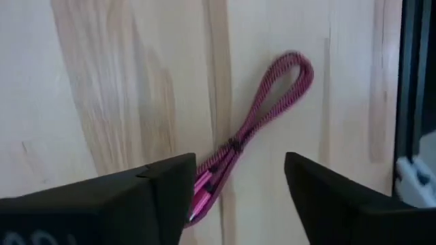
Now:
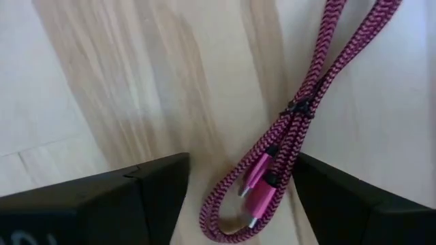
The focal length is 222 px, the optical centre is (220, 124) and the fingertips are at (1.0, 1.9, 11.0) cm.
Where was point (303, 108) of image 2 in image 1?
[236, 145]
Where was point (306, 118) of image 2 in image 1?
[237, 152]
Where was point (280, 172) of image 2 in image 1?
[215, 185]
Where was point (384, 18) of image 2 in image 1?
[297, 95]
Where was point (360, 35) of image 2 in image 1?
[280, 105]
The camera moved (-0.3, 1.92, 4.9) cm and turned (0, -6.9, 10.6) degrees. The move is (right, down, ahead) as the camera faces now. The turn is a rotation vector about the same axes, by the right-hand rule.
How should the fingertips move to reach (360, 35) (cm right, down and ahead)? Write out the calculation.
Match in image 1: (280, 105)
Lens distortion: small
Without the rotation = (280, 105) rotated by (0, 6.9, -10.6) degrees = (305, 91)
Disparity in y = 91 − 35 = 56 px
Pixels from centre = 91 − 124 = -33 px
Depth = (focal length × move down − pixels from centre × move ahead) / disparity = (222 × 1.92 − (-33) × 4.9) / 56 = (426.24 − (-161.7)) / 56 = 587.94 / 56 = 10.5 cm
Right of the camera = (x − centre x) × depth / focal length = (360 − 220) × 10.5 / 222 = 6.6 cm
Down from the camera = (y − centre y) × depth / focal length = (35 − 124) × 10.5 / 222 = -4.2 cm
Offset = (right, down, depth) − fingertips = (6.6, -4.2, 10.5) − (1.0, 1.9, 11.0) = (5.6, -6.1, -0.5) cm
Between the fingers? no
